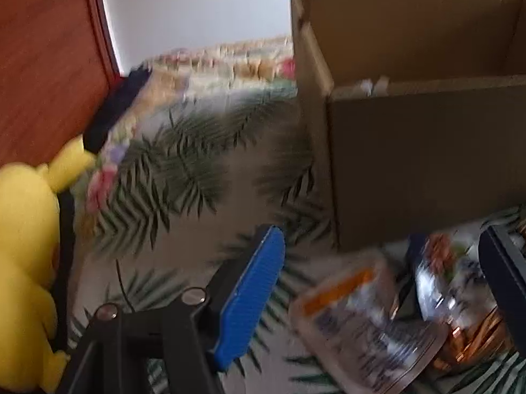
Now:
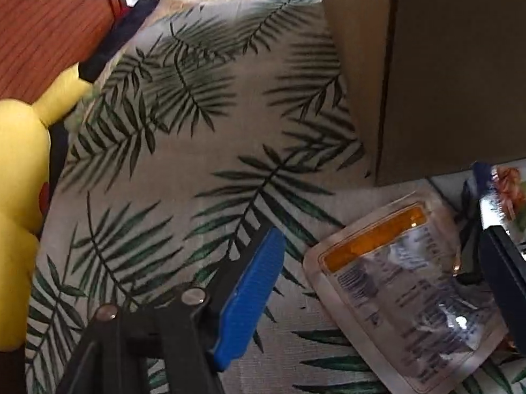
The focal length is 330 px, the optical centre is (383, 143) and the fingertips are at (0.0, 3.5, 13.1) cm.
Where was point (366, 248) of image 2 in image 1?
[332, 299]
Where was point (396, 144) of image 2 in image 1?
[351, 224]
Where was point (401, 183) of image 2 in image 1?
[358, 251]
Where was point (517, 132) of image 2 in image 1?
[456, 202]
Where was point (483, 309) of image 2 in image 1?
[417, 338]
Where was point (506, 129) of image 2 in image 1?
[446, 201]
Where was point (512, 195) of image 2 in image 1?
[443, 256]
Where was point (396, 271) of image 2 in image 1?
[351, 314]
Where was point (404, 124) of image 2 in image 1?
[353, 213]
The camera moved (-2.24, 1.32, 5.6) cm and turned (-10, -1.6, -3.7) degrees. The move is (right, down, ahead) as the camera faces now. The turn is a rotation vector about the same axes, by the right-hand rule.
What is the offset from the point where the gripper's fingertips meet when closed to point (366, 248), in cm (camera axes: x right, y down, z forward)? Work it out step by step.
Same point in image 1: (332, 299)
Lens distortion: too large to triangulate
Depth ~ 13.1 cm
Right of the camera = (x - centre x) * depth / focal length = (366 - 383) * 13.1 / 330 = -0.7 cm
Down from the camera = (y - centre y) * depth / focal length = (248 - 143) * 13.1 / 330 = 4.2 cm
From the fingertips = (right, down, depth) - fingertips = (-0.7, 4.2, 13.1) - (0.0, 3.5, 13.1) = (-0.7, 0.7, 0.0) cm
Between the fingers? yes
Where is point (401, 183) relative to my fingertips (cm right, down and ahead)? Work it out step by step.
Same point in image 1: (358, 251)
Lens distortion: small
Without the rotation = (358, 251) rotated by (10, 1.6, 3.7) degrees = (363, 189)
Parallax in x = 363 - 401 = -38 px
Pixels from centre = 363 - 383 = -20 px
Depth = (focal length * move right - pixels from centre * move ahead) / parallax = (330 * (-2.24) - (-20) * 5.6) / (-38) = (-739.2 - (-112)) / (-38) = -627.2 / (-38) = 16.5 cm
Right of the camera = (x - centre x) * depth / focal length = (401 - 383) * 16.5 / 330 = 0.9 cm
Down from the camera = (y - centre y) * depth / focal length = (183 - 143) * 16.5 / 330 = 2.0 cm
From the fingertips = (right, down, depth) - fingertips = (0.9, 2.0, 16.5) - (0.0, 3.5, 13.1) = (0.9, -1.5, 3.4) cm
Between the fingers? no
